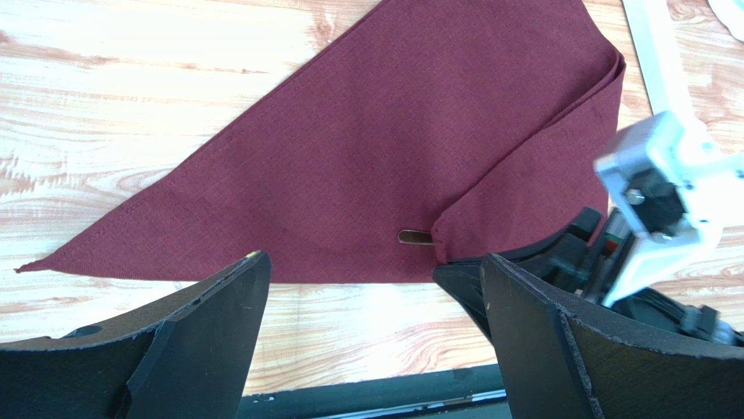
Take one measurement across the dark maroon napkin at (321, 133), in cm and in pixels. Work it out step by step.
Actual span ≈ 18.3 cm
Opposite edges: (321, 51), (321, 283)
Span in the image = 283 − 51 = 232 px
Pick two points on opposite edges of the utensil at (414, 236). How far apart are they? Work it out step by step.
Actual span ≈ 3.1 cm
Opposite edges: (397, 235), (432, 239)
Span in the image = √((432 − 397)² + (239 − 235)²) = 35 px
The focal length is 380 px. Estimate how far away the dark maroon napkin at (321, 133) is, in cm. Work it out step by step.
Depth = focal length × actual span ÷ span in the image = 380 × 18.3 ÷ 232 = 30.0 cm
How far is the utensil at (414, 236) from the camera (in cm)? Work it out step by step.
Depth = focal length × actual span ÷ span in the image = 380 × 3.1 ÷ 35 = 33.7 cm
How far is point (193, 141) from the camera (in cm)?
27.4
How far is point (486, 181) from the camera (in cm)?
34.2
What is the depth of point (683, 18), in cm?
40.1
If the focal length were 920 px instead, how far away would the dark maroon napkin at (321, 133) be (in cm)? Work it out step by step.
Depth = focal length × actual span ÷ span in the image = 920 × 18.3 ÷ 232 = 72.6 cm
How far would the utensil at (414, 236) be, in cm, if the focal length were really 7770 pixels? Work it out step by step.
Depth = focal length × actual span ÷ span in the image = 7770 × 3.1 ÷ 35 = 688.2 cm
